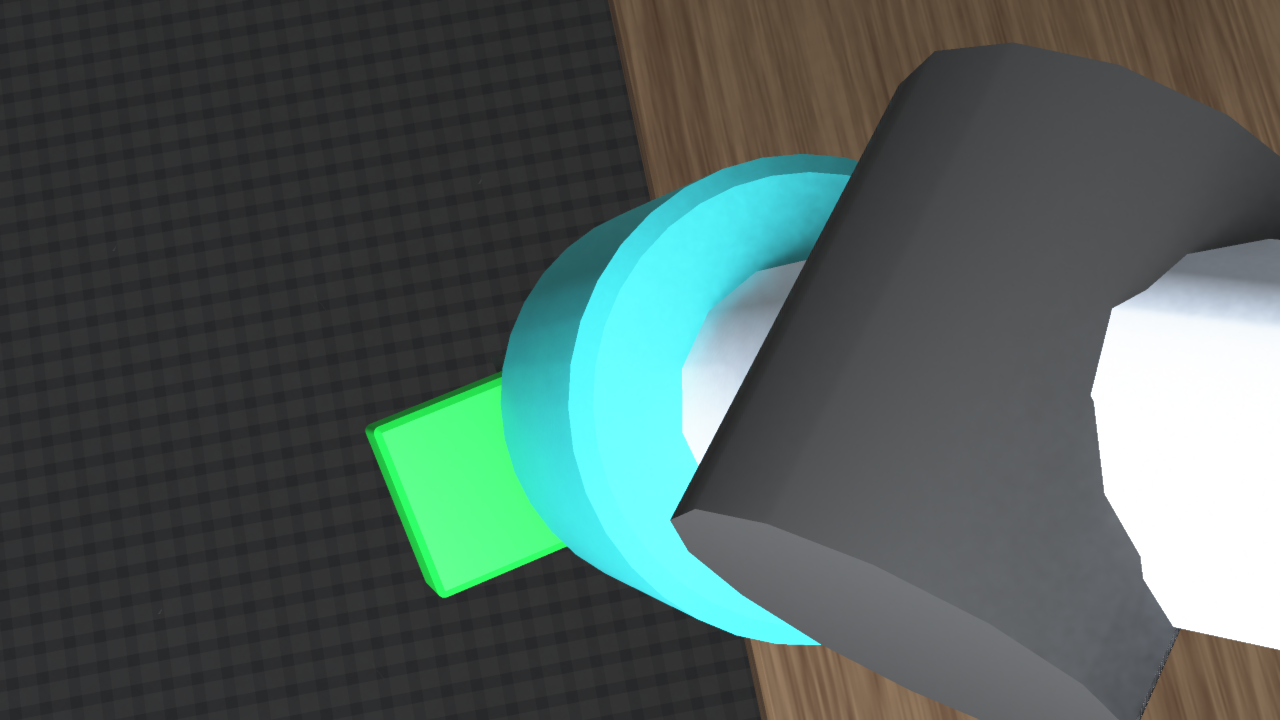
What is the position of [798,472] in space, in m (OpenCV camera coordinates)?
(0.015, 0.011, 0.187)

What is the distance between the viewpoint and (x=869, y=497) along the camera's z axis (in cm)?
18.3

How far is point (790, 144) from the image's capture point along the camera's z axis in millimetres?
703

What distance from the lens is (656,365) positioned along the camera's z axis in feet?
0.901

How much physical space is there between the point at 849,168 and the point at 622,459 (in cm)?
5.4

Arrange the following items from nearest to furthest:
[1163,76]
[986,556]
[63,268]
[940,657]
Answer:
1. [986,556]
2. [940,657]
3. [1163,76]
4. [63,268]

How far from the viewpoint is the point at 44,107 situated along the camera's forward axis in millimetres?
1496

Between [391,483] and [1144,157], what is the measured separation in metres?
0.191

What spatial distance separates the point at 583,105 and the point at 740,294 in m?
1.243

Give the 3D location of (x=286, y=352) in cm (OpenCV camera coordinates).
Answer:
(-26.4, -0.6, 143.9)

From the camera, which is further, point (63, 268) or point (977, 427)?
point (63, 268)

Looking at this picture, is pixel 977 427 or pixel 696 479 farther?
pixel 696 479

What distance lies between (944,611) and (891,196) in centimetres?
4.5

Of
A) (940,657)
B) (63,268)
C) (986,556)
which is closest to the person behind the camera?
(986,556)

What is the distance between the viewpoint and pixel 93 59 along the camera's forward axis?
59.35 inches

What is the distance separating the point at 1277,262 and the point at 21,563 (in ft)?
4.331

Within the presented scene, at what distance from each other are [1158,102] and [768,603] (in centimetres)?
7.2

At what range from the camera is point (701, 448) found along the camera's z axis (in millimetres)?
269

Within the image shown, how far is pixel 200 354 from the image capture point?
1438 millimetres

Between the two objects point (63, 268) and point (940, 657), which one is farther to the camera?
point (63, 268)

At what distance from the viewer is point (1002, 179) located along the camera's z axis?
0.193m

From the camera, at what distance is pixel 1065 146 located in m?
0.192

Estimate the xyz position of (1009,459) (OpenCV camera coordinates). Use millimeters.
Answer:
(35, 9, 183)
